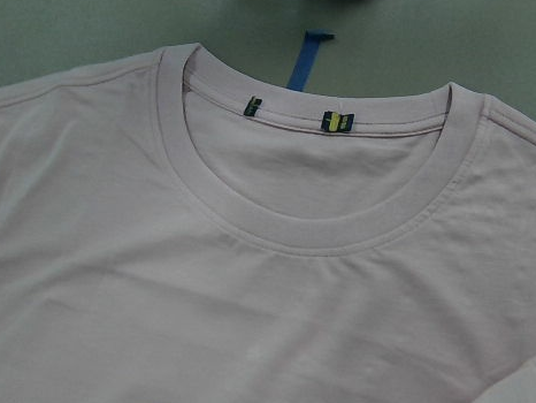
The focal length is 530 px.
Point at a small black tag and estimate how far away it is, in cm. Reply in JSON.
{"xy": [335, 122], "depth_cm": 29.5}
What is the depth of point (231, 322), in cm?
27.1
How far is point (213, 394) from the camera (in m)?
0.262
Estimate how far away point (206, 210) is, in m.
0.292
